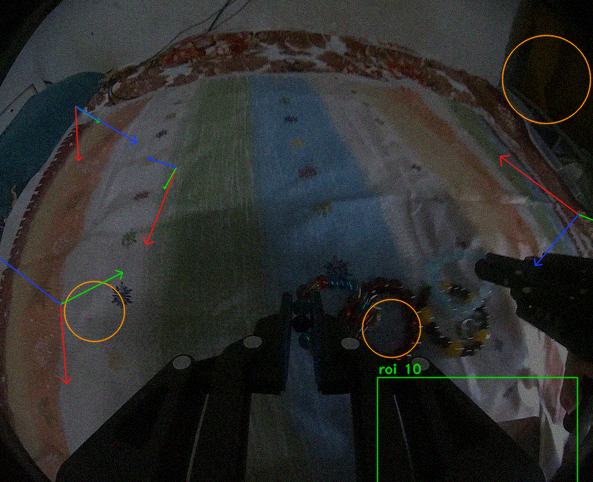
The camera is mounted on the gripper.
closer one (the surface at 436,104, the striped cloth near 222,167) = the striped cloth near 222,167
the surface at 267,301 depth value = 6.5 in
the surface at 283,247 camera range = 7.3 in
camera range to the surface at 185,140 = 10.0 in
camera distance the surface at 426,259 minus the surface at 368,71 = -11.3 in
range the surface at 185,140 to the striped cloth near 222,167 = 3.4 in
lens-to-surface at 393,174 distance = 9.6 in
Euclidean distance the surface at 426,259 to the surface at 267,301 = 5.7 in
